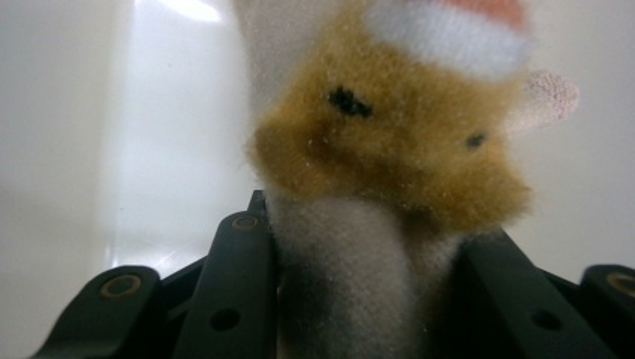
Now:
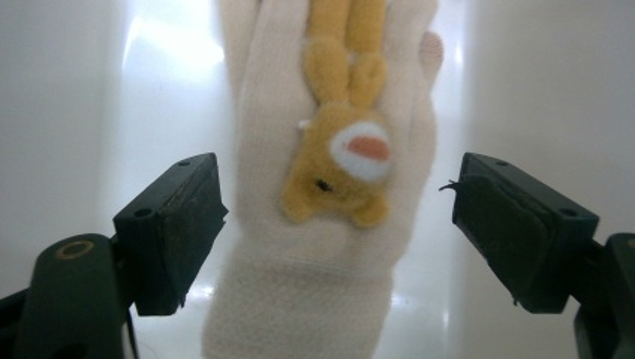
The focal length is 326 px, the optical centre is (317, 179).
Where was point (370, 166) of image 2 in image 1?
moved
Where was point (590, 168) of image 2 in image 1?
[567, 181]
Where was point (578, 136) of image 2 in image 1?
[561, 151]
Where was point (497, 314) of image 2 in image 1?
hidden
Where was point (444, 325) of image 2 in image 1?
hidden
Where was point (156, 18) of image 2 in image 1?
out of view
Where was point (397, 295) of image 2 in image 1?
hidden
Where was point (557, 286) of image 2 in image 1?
on the gripper
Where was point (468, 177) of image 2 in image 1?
on the gripper
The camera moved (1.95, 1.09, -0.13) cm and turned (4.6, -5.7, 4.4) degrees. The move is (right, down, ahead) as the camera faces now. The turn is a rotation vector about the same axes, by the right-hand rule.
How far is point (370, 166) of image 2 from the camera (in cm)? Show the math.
Same point in image 1: it moved, so can't triangulate
Depth ≈ 10.7 cm
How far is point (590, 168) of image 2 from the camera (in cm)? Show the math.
Same point in image 1: (567, 181)
Lens distortion: small
Corrected for the turn = (567, 181) rotated by (-4.6, 5.7, -4.4) degrees = (624, 186)
Disparity in x = 624 − 590 = 34 px
Pixels from centre = 624 − 317 = 307 px
Depth = (focal length × move right − pixels from centre × move ahead) / disparity = (326 × 1.95 − 307 × (-0.13)) / 34 = (635.7 − (-39.91)) / 34 = 675.61 / 34 = 19.9 cm
